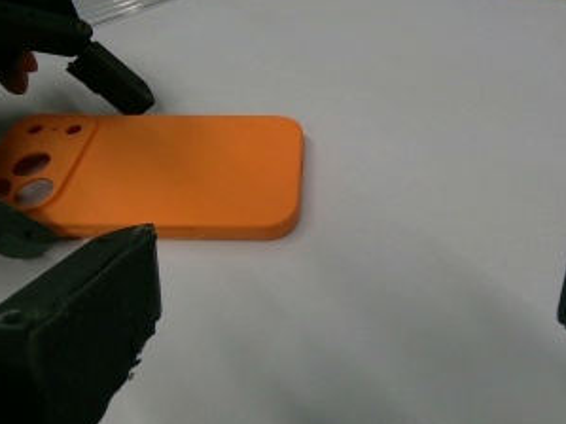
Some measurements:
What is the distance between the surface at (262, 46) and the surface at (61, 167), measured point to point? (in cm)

16.0 cm.

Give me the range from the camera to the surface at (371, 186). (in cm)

20.0 cm.

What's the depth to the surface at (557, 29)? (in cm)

28.8 cm.

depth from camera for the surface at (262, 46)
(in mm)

292 mm.

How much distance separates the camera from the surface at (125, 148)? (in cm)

21.2 cm.

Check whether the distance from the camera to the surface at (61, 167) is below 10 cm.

No.

